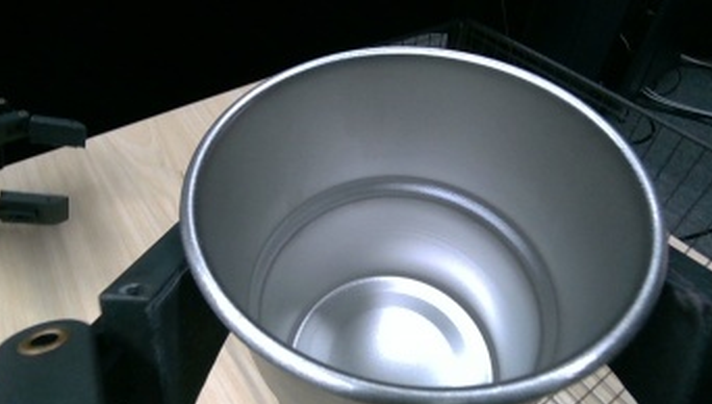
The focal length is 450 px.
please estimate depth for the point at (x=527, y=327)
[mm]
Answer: ~96 millimeters.
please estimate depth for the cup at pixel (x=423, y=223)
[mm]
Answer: ~114 millimeters.
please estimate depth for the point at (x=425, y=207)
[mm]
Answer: ~111 millimeters.
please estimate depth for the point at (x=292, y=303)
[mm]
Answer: ~109 millimeters.
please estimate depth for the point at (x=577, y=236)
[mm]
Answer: ~82 millimeters.
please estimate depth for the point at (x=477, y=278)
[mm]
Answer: ~111 millimeters.
